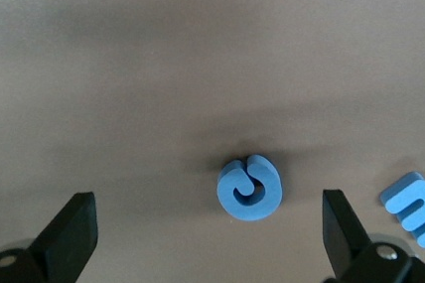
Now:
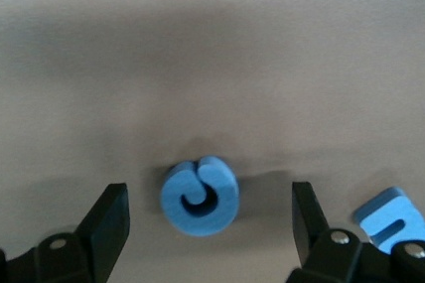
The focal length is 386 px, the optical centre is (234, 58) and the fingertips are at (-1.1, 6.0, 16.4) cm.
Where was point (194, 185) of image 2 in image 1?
[244, 179]
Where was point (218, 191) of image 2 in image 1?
[265, 184]
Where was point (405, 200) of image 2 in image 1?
[424, 182]
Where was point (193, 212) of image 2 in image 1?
[244, 201]
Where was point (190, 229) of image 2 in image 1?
[243, 216]
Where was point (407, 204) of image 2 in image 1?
out of view
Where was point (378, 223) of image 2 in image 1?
[401, 203]
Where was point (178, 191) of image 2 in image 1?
[231, 185]
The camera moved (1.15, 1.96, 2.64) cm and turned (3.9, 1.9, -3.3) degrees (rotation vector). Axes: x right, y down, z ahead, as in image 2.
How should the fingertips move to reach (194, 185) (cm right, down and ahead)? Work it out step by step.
Same point in image 1: (244, 179)
Lens distortion: small
Without the rotation = (244, 179) rotated by (-3.9, -1.9, 3.3) degrees = (223, 209)
Disparity in x = 223 − 194 = 29 px
Pixels from centre = 223 − 234 = -11 px
Depth = (focal length × move right − pixels from centre × move ahead) ÷ disparity = (386 × 1.15 − (-11) × 2.64) ÷ 29 = (443.9 − (-29.04)) ÷ 29 = 472.94 ÷ 29 = 16.3 cm
Right of the camera = (x − centre x) × depth ÷ focal length = (194 − 234) × 16.3 ÷ 386 = -1.7 cm
Down from the camera = (y − centre y) × depth ÷ focal length = (185 − 58) × 16.3 ÷ 386 = 5.4 cm
From the fingertips = (right, down, depth) − fingertips = (-1.7, 5.4, 16.3) − (-1.1, 6.0, 16.4) = (-0.6, -0.6, -0.1) cm
Between the fingers? yes
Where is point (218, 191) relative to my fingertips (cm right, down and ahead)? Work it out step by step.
Same point in image 1: (265, 184)
Lens distortion: small
Without the rotation = (265, 184) rotated by (-3.9, -1.9, 3.3) degrees = (245, 215)
Disparity in x = 245 − 218 = 27 px
Pixels from centre = 245 − 234 = 11 px
Depth = (focal length × move right − pixels from centre × move ahead) ÷ disparity = (386 × 1.15 − 11 × 2.64) ÷ 27 = (443.9 − 29.04) ÷ 27 = 414.86 ÷ 27 = 15.4 cm
Right of the camera = (x − centre x) × depth ÷ focal length = (218 − 234) × 15.4 ÷ 386 = -0.6 cm
Down from the camera = (y − centre y) × depth ÷ focal length = (191 − 58) × 15.4 ÷ 386 = 5.3 cm
From the fingertips = (right, down, depth) − fingertips = (-0.6, 5.3, 15.4) − (-1.1, 6.0, 16.4) = (0.5, -0.7, -1.0) cm
Between the fingers? yes
